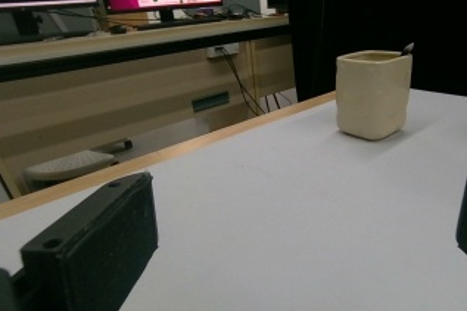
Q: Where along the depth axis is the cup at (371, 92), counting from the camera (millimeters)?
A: 408 mm
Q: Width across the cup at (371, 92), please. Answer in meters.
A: 0.096 m
